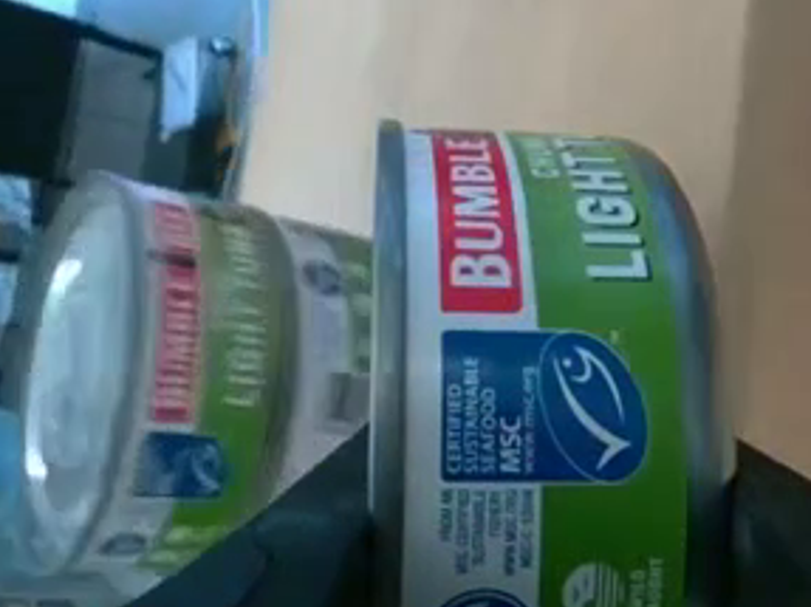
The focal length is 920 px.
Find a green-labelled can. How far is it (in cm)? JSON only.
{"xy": [532, 489], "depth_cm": 8.4}
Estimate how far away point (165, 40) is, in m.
3.333
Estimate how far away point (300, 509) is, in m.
0.079
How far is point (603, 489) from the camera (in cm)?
8.4
